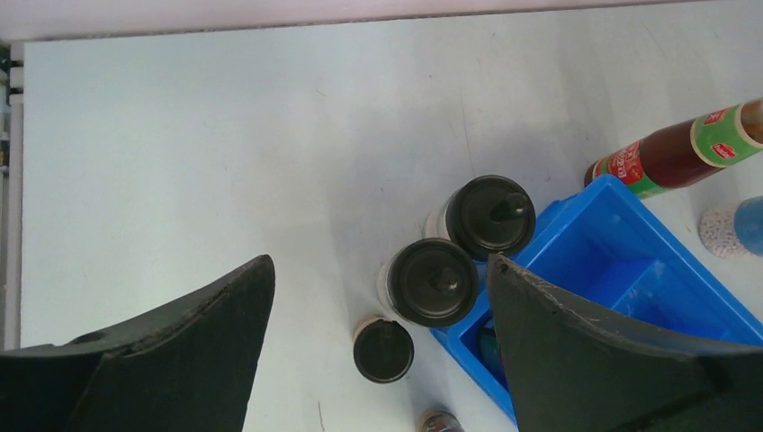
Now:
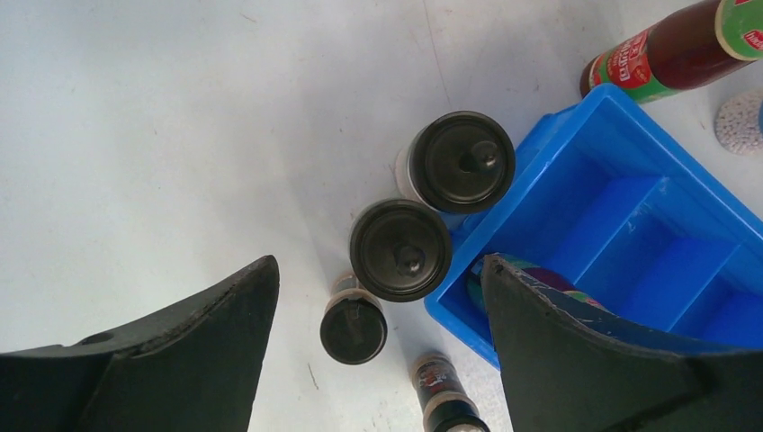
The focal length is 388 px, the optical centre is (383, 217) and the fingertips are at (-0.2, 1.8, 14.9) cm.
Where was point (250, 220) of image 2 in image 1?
[291, 254]
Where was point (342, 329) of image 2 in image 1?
[374, 345]
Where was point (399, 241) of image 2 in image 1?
[435, 271]
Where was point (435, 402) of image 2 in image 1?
out of view
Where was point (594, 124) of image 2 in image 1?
[597, 208]
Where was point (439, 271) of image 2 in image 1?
[465, 305]
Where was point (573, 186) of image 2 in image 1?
[577, 265]
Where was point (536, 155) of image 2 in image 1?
[550, 223]
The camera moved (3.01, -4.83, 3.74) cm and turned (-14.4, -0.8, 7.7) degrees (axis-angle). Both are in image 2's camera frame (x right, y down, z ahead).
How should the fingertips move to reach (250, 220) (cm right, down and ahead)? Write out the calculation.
In image 1: (291, 254)
Lens distortion: small
Without the rotation = (291, 254) rotated by (14.4, 0.8, -7.7) degrees = (296, 168)
Parallax in y = 168 − 220 = -52 px
Pixels from centre = 168 − 217 = -49 px
Depth = (focal length × move down − pixels from centre × move ahead) / parallax = (388 × (-4.83) − (-49) × 3.74) / (-52) = (-1874.04 − (-183.26)) / (-52) = -1690.78 / (-52) = 32.5 cm
Right of the camera = (x − centre x) × depth / focal length = (250 − 383) × 32.5 / 388 = -11.1 cm
Down from the camera = (y − centre y) × depth / focal length = (220 − 217) × 32.5 / 388 = 0.3 cm
From the fingertips = (right, down, depth) − fingertips = (-11.1, 0.3, 32.5) − (-0.2, 1.8, 14.9) = (-10.9, -1.5, 17.6) cm
Between the fingers? no
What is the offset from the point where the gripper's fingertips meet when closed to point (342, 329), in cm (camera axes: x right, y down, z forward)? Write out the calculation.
In image 1: (374, 345)
Lens distortion: small
Without the rotation = (374, 345) rotated by (14.4, 0.8, -7.7) degrees = (390, 243)
Parallax in y = 243 − 329 = -86 px
Pixels from centre = 243 − 217 = 26 px
Depth = (focal length × move down − pixels from centre × move ahead) / parallax = (388 × (-4.83) − 26 × 3.74) / (-86) = (-1874.04 − 97.24) / (-86) = -1971.28 / (-86) = 22.9 cm
Right of the camera = (x − centre x) × depth / focal length = (342 − 383) × 22.9 / 388 = -2.4 cm
Down from the camera = (y − centre y) × depth / focal length = (329 − 217) × 22.9 / 388 = 6.6 cm
From the fingertips = (right, down, depth) − fingertips = (-2.4, 6.6, 22.9) − (-0.2, 1.8, 14.9) = (-2.2, 4.8, 8.0) cm
Between the fingers? no
